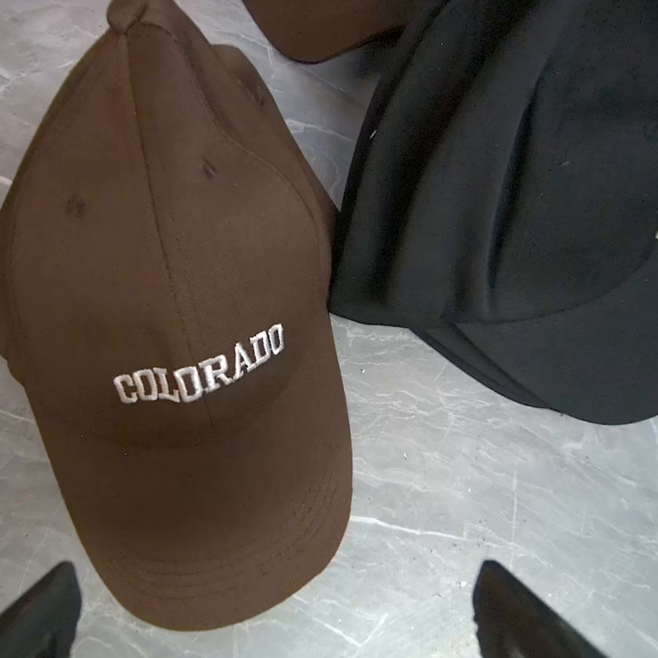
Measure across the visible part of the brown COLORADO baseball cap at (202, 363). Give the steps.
Physical size ≈ 23.1 cm
Opposite edges: (62, 87), (311, 578)
Apparent size = √((311 − 62)² + (578 − 87)²) = 551 px
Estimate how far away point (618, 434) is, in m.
0.250
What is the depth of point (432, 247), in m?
0.191
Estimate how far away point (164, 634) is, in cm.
21.1
